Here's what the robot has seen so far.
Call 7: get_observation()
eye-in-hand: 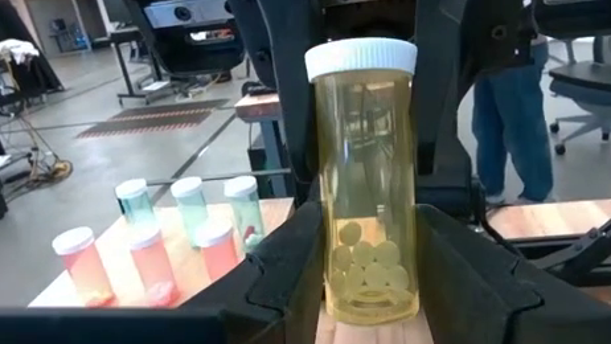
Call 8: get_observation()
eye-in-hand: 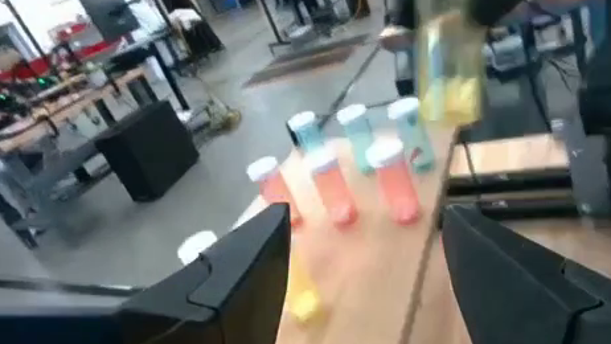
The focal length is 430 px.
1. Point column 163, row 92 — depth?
Roughly 13.9 feet
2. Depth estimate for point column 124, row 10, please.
Roughly 12.5 feet
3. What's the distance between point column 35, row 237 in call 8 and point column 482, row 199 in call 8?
Roughly 11.9 feet
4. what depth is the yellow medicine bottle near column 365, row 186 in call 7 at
Roughly 0.3 feet
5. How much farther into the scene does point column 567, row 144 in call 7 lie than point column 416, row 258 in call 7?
Roughly 8.0 feet
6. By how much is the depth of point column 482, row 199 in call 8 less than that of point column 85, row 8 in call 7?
14.1 feet
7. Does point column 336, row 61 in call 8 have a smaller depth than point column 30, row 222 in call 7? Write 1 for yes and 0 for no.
0
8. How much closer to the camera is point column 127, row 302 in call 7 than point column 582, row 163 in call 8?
0.4 feet
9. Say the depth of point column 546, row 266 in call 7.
Roughly 1.5 feet
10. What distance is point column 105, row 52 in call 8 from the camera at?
Roughly 11.9 feet
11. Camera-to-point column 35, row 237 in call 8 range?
Roughly 11.0 feet
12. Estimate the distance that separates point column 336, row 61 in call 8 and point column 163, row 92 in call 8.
Roughly 5.7 feet
